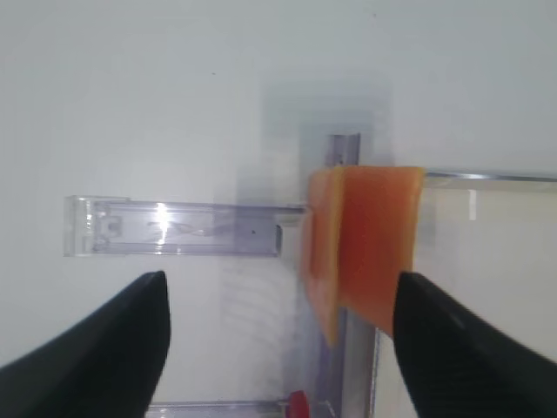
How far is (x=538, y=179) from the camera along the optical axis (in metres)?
0.291

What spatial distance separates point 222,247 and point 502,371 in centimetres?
23.1

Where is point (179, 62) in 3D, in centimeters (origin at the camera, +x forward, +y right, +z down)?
(27.9, -6.5, -8.3)

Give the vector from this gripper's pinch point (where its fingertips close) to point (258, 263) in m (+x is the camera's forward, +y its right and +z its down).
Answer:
(0.171, -0.016, 0.022)

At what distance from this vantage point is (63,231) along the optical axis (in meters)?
0.281

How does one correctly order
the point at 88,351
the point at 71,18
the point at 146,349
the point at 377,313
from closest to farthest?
the point at 88,351, the point at 146,349, the point at 377,313, the point at 71,18

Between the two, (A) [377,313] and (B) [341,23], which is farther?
(B) [341,23]

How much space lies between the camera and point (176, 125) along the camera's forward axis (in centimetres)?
28.1

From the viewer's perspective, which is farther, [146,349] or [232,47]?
[232,47]

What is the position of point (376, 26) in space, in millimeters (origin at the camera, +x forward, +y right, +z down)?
(284, 64, -108)

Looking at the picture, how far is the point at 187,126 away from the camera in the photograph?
28.2cm

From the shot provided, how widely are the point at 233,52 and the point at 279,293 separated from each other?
16.4 centimetres

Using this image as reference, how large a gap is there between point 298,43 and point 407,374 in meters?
0.225

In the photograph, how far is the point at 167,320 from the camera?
0.387 feet

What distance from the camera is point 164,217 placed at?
28.5 cm

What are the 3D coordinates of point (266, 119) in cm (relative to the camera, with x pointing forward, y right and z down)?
(28.5, -0.9, -4.7)

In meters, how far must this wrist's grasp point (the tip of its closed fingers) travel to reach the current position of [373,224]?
0.115

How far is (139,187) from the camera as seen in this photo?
283 mm

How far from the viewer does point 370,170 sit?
0.235m

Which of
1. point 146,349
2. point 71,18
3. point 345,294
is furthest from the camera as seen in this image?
point 71,18

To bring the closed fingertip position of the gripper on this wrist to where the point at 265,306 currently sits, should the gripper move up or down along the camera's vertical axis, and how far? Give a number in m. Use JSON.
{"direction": "down", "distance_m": 0.053}

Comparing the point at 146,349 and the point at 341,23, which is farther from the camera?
the point at 341,23

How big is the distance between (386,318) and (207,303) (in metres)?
0.129

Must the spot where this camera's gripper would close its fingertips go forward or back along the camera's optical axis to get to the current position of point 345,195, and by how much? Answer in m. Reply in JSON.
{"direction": "forward", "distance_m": 0.135}

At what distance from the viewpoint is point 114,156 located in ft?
0.919

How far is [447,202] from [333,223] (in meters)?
0.139

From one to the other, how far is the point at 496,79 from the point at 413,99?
58 mm
